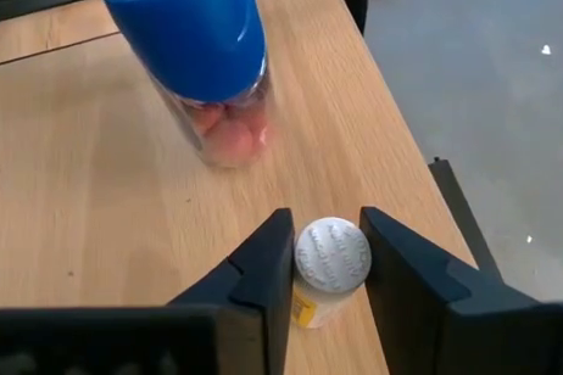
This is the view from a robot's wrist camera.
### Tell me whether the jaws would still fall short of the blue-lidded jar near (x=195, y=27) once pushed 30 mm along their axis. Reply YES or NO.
NO.

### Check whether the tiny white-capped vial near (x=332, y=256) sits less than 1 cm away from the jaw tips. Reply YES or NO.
NO.

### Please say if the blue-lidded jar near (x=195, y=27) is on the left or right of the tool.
Left.

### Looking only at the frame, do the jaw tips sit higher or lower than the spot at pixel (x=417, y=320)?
Higher.

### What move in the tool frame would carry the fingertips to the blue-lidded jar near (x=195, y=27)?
36 mm left, 51 mm up and 11 mm forward.

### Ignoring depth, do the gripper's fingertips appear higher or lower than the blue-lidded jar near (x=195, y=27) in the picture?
Lower.

